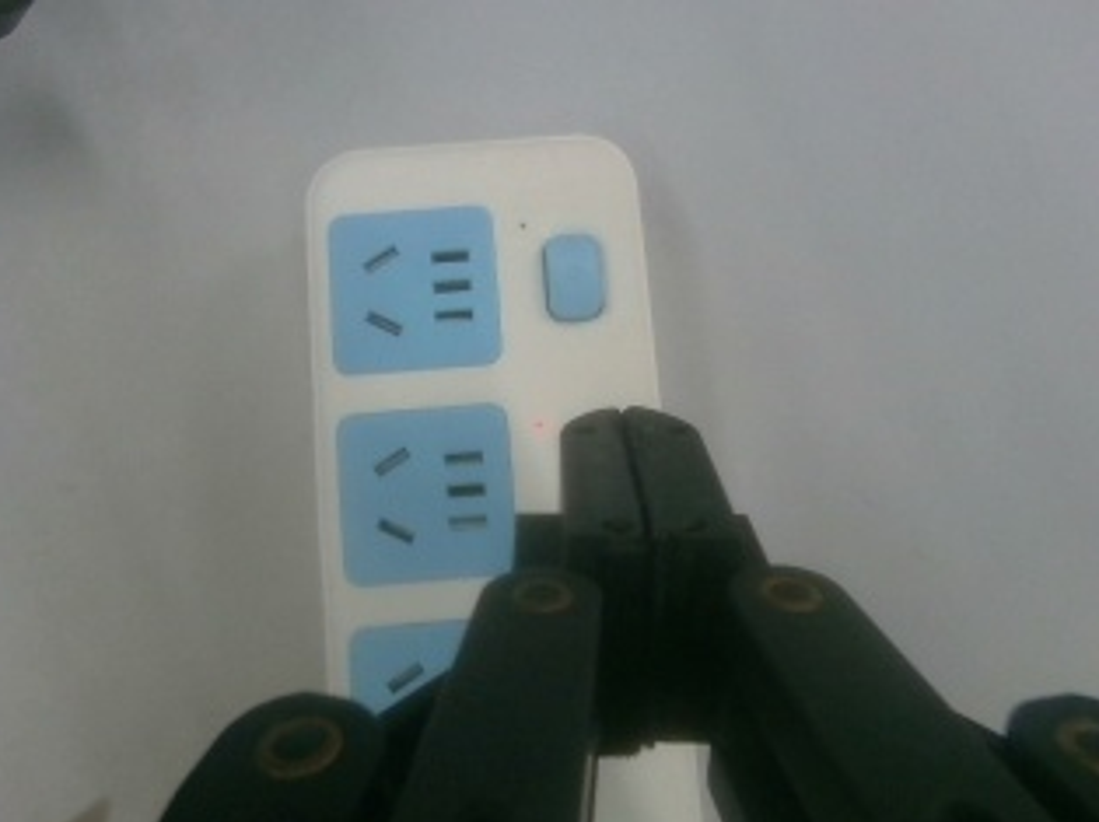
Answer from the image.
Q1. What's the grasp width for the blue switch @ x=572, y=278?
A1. 0.012 metres

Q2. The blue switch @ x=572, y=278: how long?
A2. 0.018 metres

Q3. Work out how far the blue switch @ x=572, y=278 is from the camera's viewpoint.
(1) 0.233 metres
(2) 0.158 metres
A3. (2)

